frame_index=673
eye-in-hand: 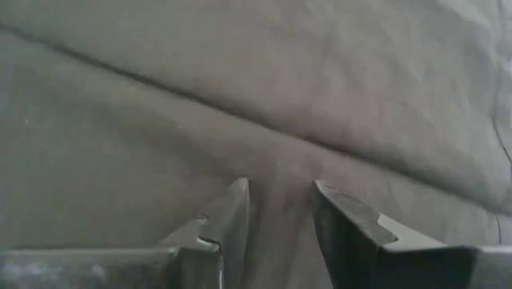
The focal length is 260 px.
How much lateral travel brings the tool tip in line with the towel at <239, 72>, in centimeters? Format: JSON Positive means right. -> {"right_cm": -1.9}
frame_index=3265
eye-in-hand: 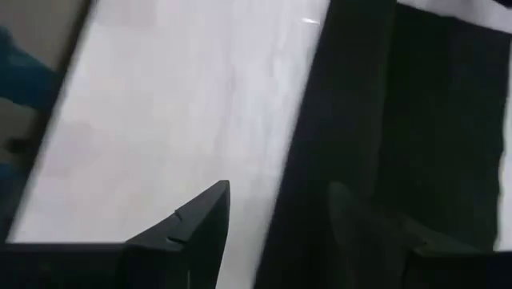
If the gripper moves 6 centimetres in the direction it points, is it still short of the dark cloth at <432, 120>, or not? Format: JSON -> {"result": true}
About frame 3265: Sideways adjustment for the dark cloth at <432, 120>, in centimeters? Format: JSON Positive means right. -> {"right_cm": 11.8}
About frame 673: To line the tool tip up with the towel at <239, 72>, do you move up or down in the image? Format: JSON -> {"result": "up"}
